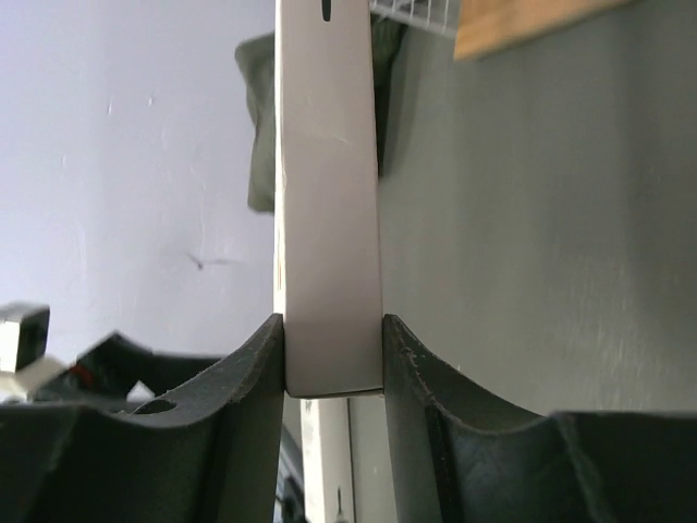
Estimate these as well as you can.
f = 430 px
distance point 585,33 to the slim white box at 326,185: 6.5 inches
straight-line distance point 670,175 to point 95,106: 27.7 inches
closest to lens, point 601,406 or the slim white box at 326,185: the slim white box at 326,185
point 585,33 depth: 8.1 inches
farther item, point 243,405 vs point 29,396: point 29,396
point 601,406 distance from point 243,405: 7.3 inches
